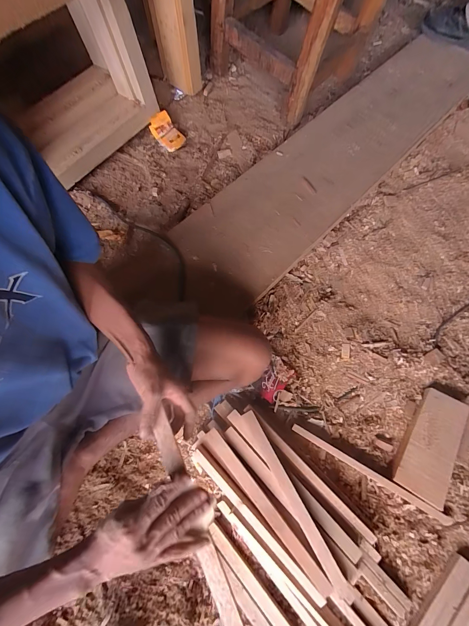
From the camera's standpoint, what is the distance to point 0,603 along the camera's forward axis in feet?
1.009

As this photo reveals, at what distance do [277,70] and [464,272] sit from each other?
75.8cm

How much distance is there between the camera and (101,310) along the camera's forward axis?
41.0 cm

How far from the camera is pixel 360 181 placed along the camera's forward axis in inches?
31.25

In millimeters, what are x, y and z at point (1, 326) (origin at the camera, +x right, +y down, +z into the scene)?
(-223, 13, 273)

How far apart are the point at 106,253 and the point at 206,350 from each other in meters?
0.402

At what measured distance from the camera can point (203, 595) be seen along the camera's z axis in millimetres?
532

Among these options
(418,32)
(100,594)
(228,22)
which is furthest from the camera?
(418,32)

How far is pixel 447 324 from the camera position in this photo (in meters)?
0.724

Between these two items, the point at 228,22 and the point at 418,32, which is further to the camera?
the point at 418,32

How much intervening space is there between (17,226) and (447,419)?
2.625 ft

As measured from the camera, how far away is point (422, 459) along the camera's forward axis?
0.592 m

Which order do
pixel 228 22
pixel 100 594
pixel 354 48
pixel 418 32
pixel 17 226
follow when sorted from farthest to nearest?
pixel 418 32, pixel 354 48, pixel 228 22, pixel 100 594, pixel 17 226

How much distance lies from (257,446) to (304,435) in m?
0.106

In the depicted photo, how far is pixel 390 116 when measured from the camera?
85.5cm

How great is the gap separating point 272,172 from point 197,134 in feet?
0.910

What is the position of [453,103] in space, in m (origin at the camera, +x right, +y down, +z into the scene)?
(0.714, -0.682, 0.929)

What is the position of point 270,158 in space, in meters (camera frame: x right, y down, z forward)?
(0.103, -0.437, 0.808)

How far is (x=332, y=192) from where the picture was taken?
77.8 cm

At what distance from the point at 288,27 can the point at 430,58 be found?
499 millimetres

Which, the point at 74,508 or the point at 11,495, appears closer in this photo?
the point at 11,495

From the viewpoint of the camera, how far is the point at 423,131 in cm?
87.8

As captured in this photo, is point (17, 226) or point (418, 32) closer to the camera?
point (17, 226)
